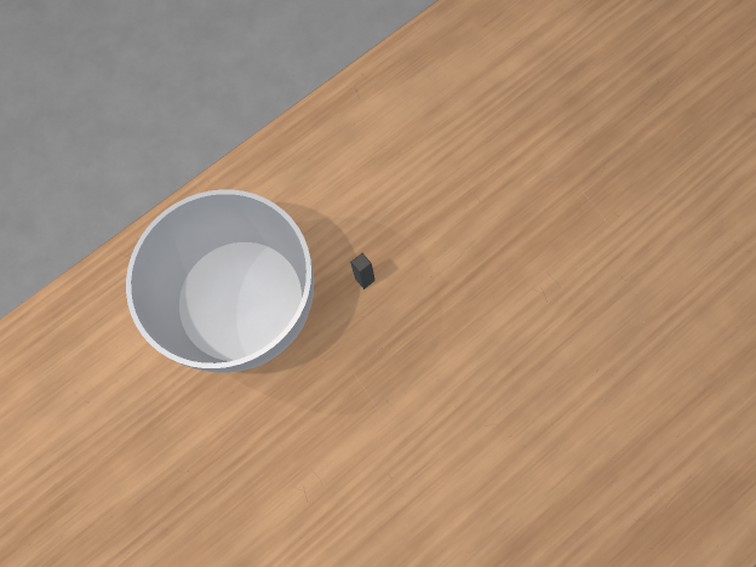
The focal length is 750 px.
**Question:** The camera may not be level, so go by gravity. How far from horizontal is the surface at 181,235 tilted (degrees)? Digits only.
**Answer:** 79

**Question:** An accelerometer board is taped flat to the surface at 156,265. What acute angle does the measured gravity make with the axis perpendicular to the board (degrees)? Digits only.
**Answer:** 80

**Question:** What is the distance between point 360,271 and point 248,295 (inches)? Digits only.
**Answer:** 5

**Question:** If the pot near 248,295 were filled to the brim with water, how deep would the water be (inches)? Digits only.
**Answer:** 3

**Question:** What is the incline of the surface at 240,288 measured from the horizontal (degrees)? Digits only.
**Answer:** 0

